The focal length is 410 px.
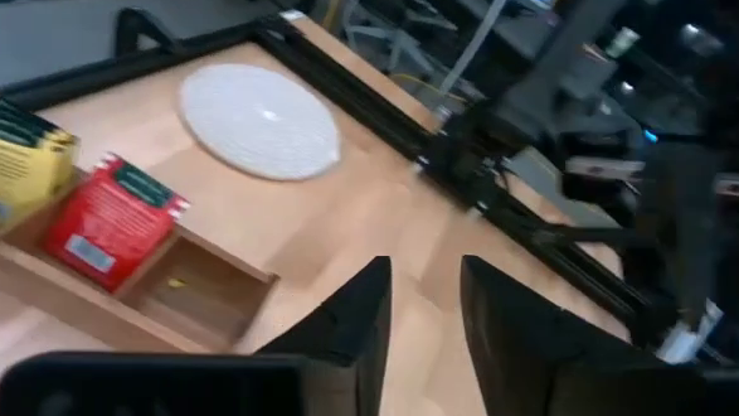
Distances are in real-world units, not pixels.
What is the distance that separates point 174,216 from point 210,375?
0.289 metres

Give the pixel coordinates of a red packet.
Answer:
(110, 219)

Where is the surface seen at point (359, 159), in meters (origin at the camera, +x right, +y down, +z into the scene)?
(-0.013, -0.065, 0.549)

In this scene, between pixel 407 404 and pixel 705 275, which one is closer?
pixel 705 275

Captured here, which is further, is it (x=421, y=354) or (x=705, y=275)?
(x=421, y=354)

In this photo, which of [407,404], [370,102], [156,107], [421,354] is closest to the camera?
[407,404]

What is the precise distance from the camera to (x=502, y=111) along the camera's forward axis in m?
0.511

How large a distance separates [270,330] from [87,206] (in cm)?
16.4

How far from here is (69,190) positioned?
286 millimetres

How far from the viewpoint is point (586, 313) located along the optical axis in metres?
0.571

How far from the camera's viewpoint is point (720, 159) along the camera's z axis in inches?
7.62

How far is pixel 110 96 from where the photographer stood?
41.3cm

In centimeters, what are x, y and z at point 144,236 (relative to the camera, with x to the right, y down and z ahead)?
(-15.6, 2.0, 28.5)

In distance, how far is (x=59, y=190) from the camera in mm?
283

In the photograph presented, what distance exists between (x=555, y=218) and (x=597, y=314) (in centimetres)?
17.4

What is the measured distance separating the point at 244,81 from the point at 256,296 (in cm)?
31.8

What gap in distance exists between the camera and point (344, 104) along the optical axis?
601 mm

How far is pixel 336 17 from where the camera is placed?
2.259 metres
